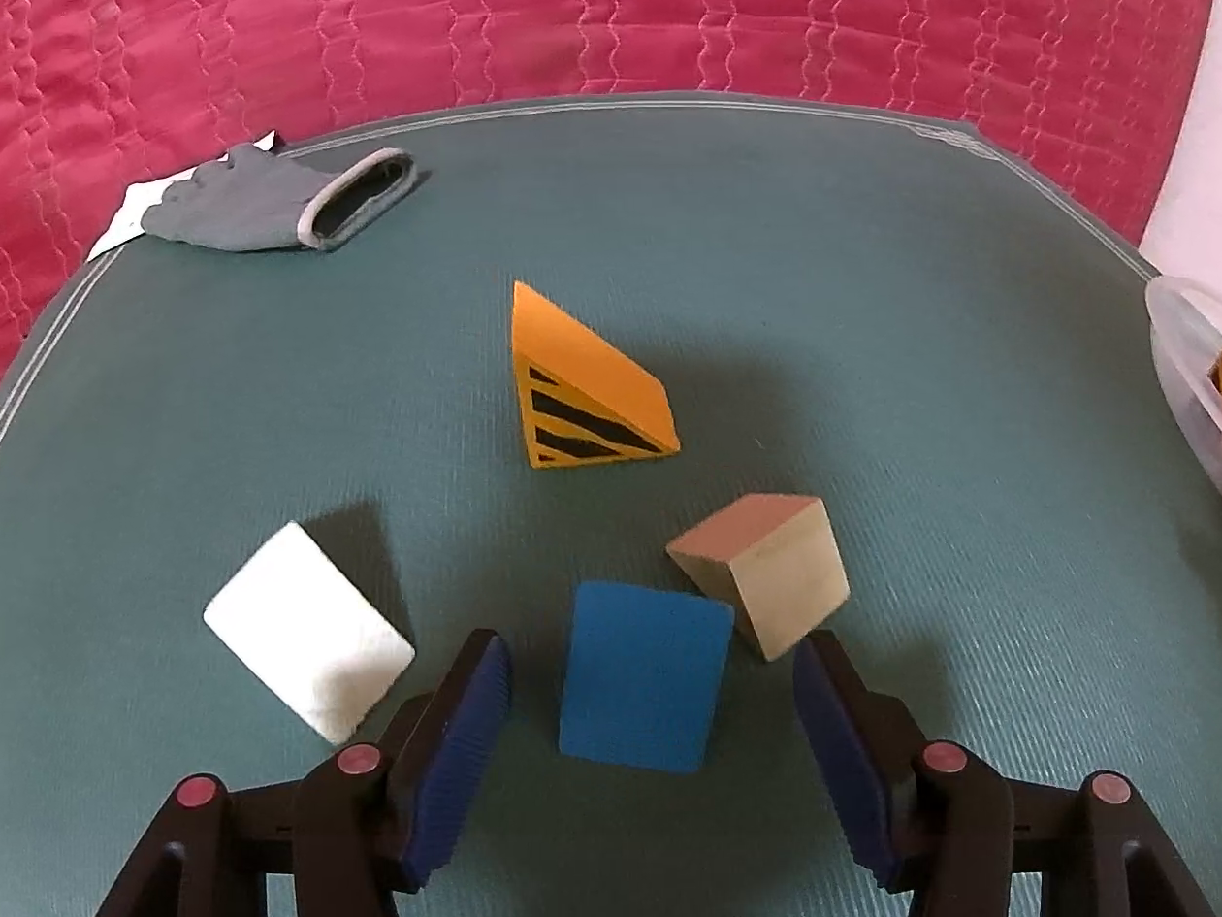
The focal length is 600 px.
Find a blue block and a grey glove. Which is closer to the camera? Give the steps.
Blue block: pixel (643, 680), depth ≈ 10.9 cm
Grey glove: pixel (273, 205), depth ≈ 23.3 cm
Depths: 10.9 < 23.3
Closer to the camera: blue block
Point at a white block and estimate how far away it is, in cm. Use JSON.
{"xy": [310, 643], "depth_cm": 10.7}
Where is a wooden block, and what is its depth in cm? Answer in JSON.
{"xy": [764, 574], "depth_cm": 12.5}
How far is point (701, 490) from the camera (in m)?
0.160
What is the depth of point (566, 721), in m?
0.110
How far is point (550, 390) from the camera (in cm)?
13.9
